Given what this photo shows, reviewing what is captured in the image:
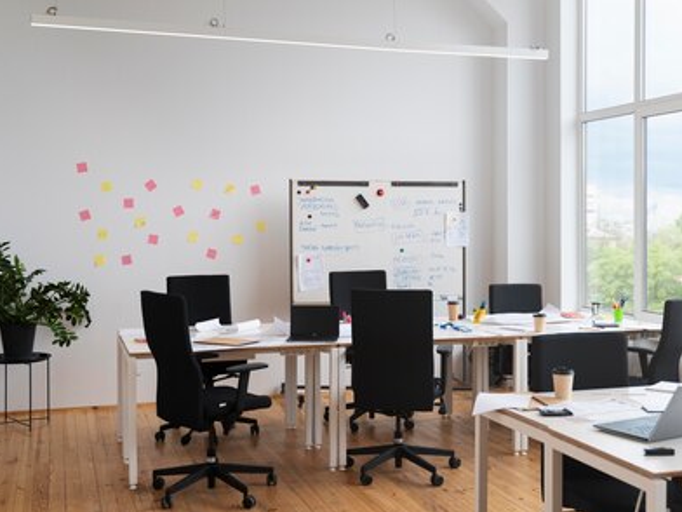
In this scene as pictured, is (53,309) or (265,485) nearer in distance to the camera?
(265,485)

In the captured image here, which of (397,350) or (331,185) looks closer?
(397,350)

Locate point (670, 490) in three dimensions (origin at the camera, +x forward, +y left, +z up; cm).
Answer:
(287, -108, -76)

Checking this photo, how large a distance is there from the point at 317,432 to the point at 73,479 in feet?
5.14

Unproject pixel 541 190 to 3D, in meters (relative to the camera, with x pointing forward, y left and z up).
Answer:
(8.01, -1.83, 0.59)

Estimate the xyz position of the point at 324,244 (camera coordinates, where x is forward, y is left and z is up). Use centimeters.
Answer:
(749, 14, 10)

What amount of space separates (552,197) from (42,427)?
4641mm

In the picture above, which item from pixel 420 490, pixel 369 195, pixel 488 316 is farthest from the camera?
pixel 369 195

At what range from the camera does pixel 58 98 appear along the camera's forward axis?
7032mm

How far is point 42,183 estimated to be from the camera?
6.99 meters

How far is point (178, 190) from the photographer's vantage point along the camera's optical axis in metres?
7.31

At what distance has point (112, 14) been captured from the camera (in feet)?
23.4

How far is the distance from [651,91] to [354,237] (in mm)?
2687

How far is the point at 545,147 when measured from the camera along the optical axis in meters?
8.00

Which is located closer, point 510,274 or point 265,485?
point 265,485

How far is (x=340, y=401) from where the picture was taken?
17.3 ft

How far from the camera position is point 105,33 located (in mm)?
7159

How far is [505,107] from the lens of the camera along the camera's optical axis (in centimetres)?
791

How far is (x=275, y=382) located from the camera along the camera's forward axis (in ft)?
25.0

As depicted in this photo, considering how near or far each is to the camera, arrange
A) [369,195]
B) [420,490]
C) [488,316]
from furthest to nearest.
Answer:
[369,195]
[488,316]
[420,490]

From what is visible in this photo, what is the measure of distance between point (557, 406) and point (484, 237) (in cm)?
500

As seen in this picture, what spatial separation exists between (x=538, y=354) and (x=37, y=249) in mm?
4635

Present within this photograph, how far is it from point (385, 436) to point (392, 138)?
115 inches
